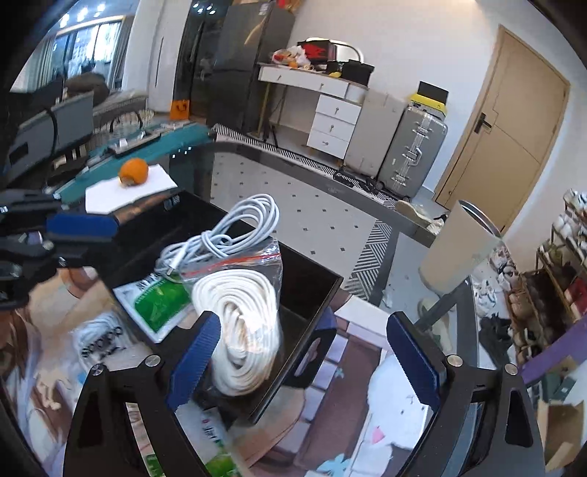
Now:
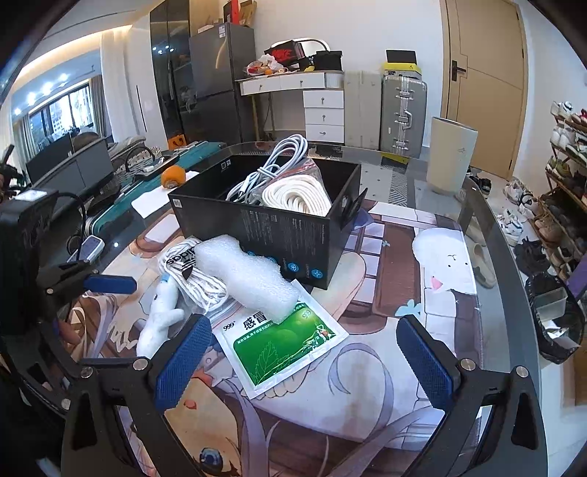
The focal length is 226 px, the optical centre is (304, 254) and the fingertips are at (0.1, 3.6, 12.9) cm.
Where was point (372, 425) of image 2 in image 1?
out of view
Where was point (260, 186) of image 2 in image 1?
[200, 260]
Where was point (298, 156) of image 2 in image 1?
[262, 233]
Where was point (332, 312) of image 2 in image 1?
[247, 456]
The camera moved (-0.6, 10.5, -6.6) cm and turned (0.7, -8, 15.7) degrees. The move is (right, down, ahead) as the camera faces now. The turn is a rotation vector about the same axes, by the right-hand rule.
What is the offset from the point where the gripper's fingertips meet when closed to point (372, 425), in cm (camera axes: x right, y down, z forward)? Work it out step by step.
In image 1: out of view, so can't triangulate
Depth ≈ 10.9 cm
Right of the camera ≈ 4.4 cm
Down from the camera ≈ 10.9 cm
Offset = (right, down, depth) − fingertips = (4.4, 10.9, 10.9) − (0.1, 3.6, 12.9) = (4.3, 7.3, -2.0) cm
Between the fingers? no
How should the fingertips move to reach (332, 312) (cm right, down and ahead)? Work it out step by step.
In image 1: (247, 456)
Lens distortion: too large to triangulate
Depth ≈ 17.8 cm
Right of the camera ≈ 2.3 cm
Down from the camera ≈ 4.7 cm
Offset = (right, down, depth) − fingertips = (2.3, 4.7, 17.8) − (0.1, 3.6, 12.9) = (2.2, 1.1, 4.9) cm
Between the fingers? no
